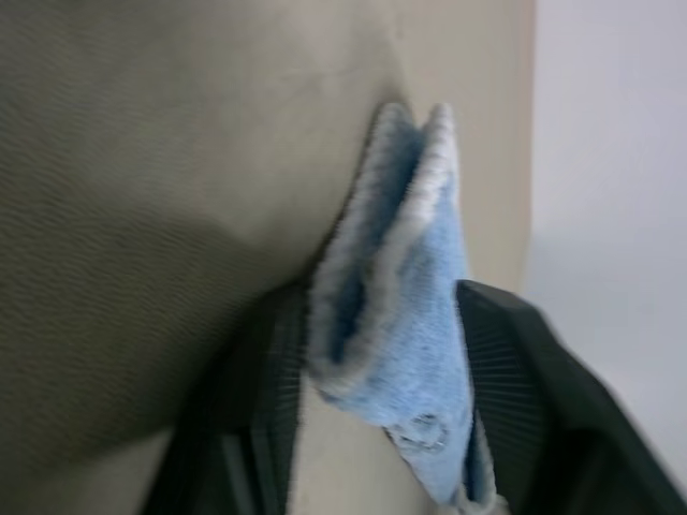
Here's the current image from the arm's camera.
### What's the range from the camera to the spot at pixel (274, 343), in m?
About 0.073 m.

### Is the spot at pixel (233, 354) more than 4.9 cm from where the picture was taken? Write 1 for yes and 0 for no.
1

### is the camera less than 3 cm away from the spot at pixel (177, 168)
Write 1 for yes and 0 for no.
0

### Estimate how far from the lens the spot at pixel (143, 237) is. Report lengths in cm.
About 6.4 cm.

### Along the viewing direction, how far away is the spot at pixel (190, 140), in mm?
About 68 mm.

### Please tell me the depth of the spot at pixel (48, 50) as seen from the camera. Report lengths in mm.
About 52 mm.

